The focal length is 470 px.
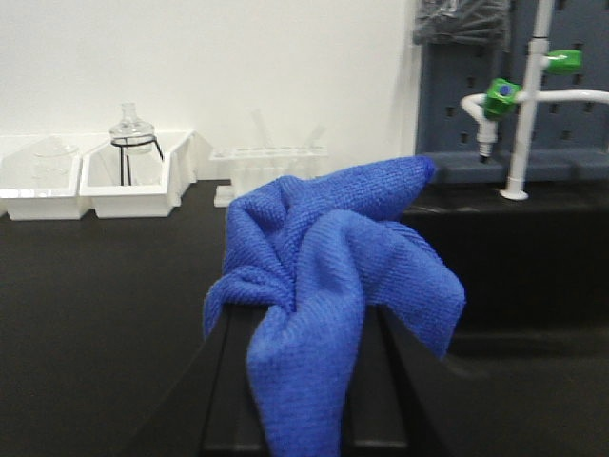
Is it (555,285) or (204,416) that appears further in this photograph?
(555,285)

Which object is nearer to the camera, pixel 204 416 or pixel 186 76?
pixel 204 416

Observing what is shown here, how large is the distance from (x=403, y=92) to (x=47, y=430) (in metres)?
0.835

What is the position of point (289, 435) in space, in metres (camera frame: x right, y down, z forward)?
(-0.002, 0.039, 0.084)

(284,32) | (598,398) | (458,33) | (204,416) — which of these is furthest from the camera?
(284,32)

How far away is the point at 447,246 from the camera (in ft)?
2.868

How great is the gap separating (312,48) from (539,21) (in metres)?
0.406

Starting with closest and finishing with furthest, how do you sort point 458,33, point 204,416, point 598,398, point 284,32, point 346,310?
point 204,416
point 346,310
point 598,398
point 458,33
point 284,32

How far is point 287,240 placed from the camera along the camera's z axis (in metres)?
0.118

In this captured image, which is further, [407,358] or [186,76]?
[186,76]

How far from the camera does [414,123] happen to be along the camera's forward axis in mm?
994

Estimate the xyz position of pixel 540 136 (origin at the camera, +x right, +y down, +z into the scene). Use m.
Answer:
(0.485, -0.158, 0.974)

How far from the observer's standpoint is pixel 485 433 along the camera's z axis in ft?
0.226

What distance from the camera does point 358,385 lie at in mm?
93

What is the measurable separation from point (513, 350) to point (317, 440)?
929 millimetres

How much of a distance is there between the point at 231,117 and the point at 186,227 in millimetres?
301

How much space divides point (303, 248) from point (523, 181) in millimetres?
870

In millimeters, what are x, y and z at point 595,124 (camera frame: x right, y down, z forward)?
(590, -181, 961)

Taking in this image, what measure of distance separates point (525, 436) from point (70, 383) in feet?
1.645

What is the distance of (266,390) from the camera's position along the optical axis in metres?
0.087

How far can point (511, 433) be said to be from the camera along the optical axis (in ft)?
0.228

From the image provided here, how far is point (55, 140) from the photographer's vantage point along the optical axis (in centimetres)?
100.7

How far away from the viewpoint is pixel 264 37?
942 millimetres
